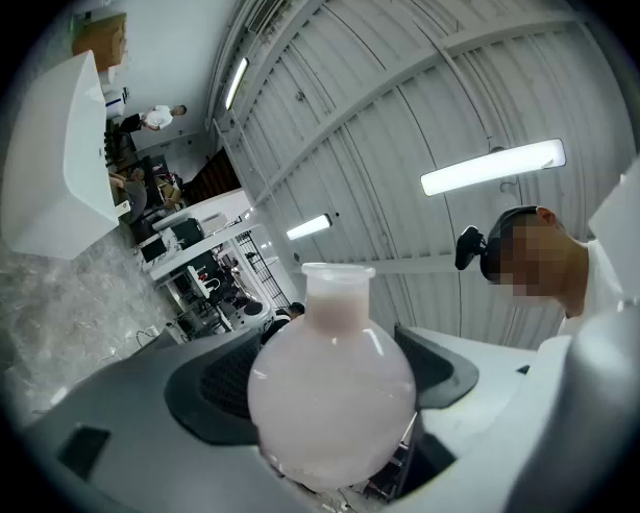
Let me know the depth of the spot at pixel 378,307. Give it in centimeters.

around 268.6 centimeters

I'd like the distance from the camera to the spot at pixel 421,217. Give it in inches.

around 58.1 inches

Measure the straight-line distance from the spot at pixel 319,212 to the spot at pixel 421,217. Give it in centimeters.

around 152.4 centimeters

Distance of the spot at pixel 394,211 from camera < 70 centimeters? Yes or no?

no

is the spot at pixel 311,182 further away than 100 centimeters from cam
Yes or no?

yes

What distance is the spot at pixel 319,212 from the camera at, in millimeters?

around 2492 millimeters

